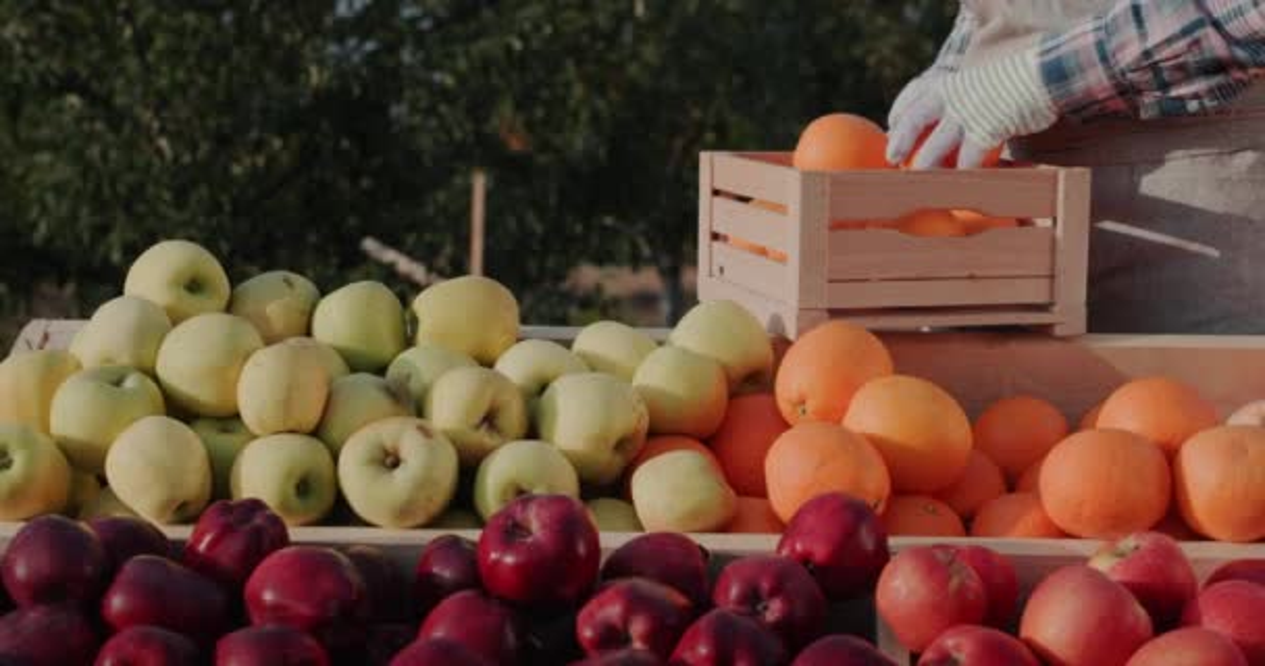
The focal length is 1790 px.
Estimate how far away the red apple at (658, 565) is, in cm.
182.1
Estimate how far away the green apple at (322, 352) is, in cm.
235.2
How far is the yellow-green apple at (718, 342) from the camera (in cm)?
250.4
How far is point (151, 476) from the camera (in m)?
2.154
